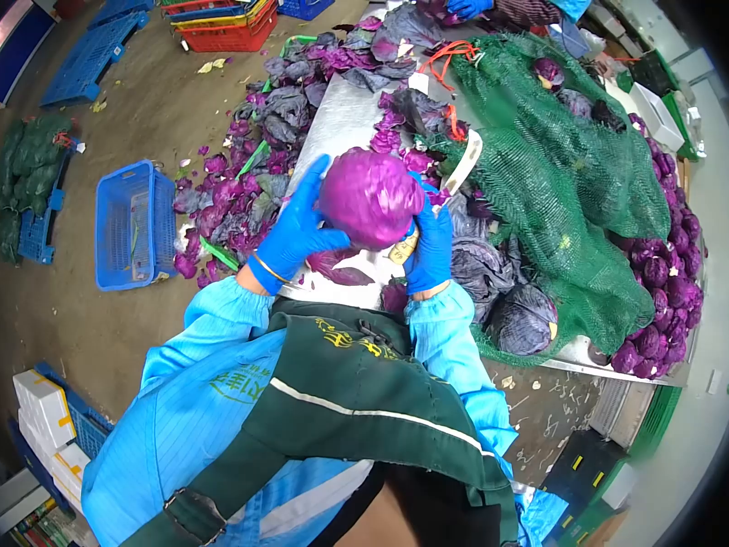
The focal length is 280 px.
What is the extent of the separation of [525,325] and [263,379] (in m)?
0.483

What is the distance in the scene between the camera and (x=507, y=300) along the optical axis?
1.740 feet

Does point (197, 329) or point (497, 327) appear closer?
point (197, 329)

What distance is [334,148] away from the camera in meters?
0.552

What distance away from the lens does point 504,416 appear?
306 mm

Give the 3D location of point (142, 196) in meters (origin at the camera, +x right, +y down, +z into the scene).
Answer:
(-1.278, -0.452, 1.197)

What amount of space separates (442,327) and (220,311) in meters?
0.272

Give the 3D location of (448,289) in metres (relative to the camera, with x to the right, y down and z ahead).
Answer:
(0.107, 0.021, 0.346)

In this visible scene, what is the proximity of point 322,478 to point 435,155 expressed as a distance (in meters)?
0.592

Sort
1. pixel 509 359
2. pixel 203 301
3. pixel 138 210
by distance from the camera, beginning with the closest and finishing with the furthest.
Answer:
pixel 203 301, pixel 509 359, pixel 138 210

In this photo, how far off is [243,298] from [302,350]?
0.114 meters

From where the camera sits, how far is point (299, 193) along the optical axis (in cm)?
32.3

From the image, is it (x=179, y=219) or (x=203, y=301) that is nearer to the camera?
(x=203, y=301)

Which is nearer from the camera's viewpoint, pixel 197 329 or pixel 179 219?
pixel 197 329

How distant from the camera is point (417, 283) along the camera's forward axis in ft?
1.160

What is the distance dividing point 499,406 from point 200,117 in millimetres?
1760

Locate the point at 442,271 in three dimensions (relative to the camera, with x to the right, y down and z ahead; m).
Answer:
(0.097, -0.002, 0.340)

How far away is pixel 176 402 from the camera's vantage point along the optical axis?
0.142 metres

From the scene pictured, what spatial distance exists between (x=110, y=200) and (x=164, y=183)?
0.322 metres

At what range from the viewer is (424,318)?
0.344 meters

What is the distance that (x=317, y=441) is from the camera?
0.153m

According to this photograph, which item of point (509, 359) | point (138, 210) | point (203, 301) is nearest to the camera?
point (203, 301)

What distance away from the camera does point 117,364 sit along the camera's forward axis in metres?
1.237
